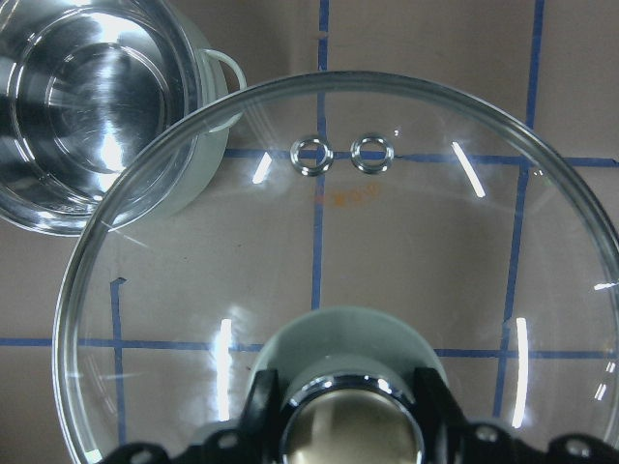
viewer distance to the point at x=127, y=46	45.1 cm
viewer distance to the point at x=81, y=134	46.9 cm
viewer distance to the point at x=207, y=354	55.2 cm
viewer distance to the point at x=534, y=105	50.4 cm
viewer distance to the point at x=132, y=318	54.7 cm
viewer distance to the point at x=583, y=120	50.5 cm
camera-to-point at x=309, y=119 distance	49.7 cm
